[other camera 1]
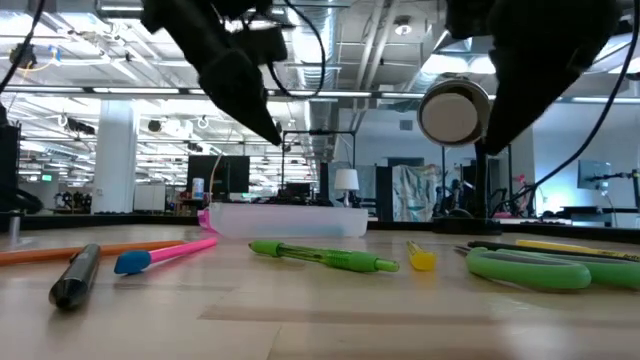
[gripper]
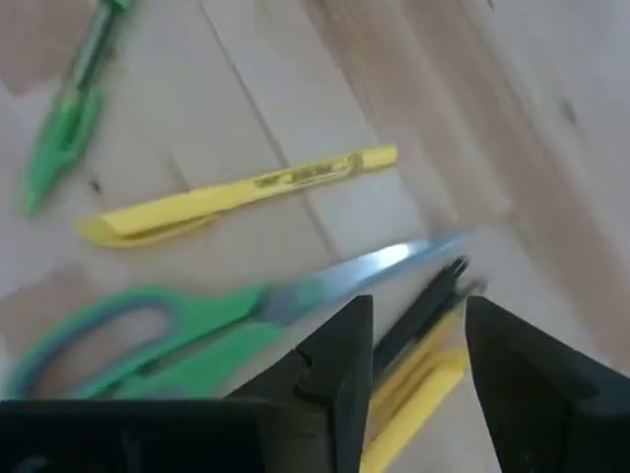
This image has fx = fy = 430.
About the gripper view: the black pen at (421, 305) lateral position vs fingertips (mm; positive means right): +8
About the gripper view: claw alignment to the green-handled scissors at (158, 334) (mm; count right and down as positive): (-103, +43)
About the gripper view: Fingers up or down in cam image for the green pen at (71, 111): up
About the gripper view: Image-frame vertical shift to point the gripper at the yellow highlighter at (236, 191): up
